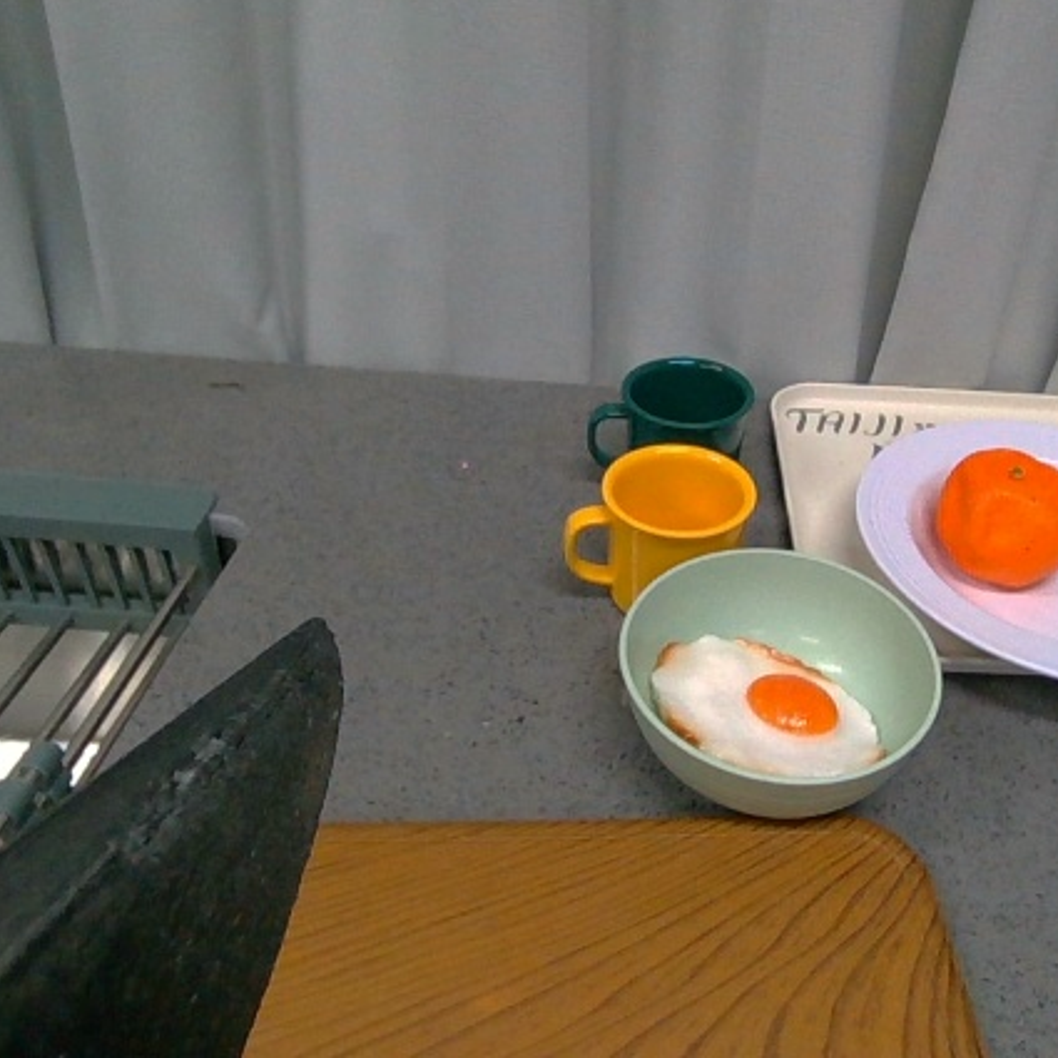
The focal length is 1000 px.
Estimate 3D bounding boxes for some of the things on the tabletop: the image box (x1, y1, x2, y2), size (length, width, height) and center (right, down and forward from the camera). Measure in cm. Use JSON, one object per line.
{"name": "light green bowl", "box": [620, 548, 943, 819], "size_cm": [12.9, 12.9, 5.5], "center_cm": [10.6, 7.5, 42.8]}

